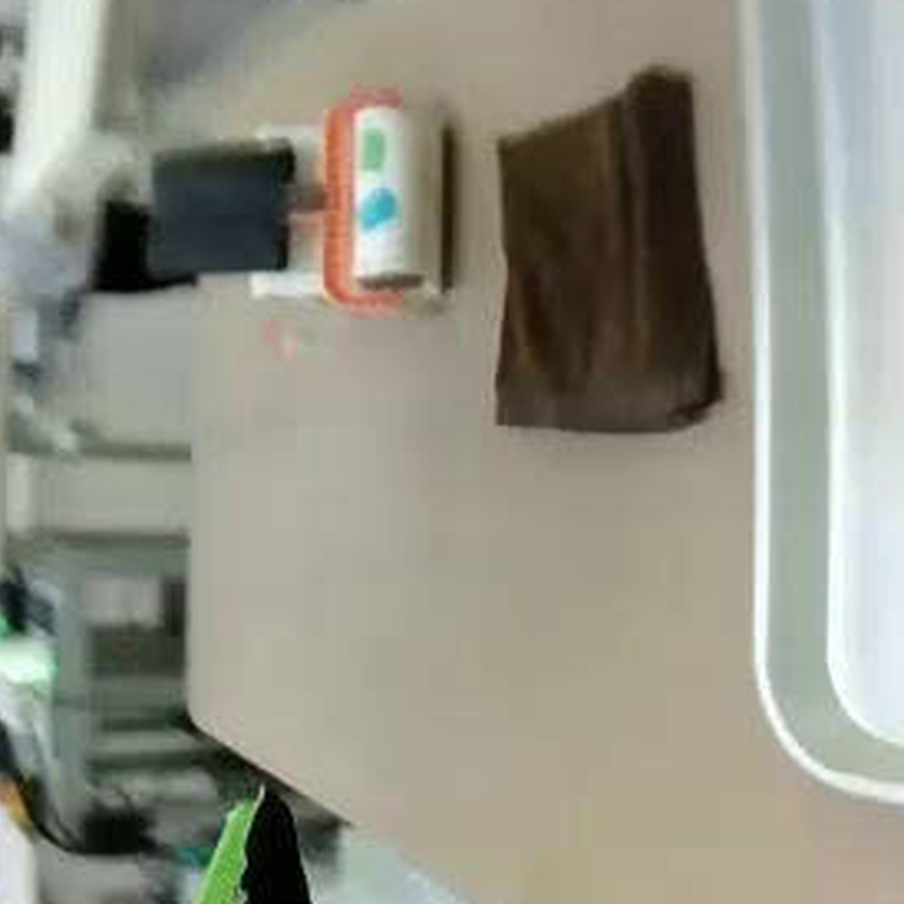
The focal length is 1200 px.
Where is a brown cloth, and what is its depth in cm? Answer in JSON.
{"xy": [612, 324], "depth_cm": 53.9}
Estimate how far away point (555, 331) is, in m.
0.579
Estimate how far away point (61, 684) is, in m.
2.220
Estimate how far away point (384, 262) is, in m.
0.670
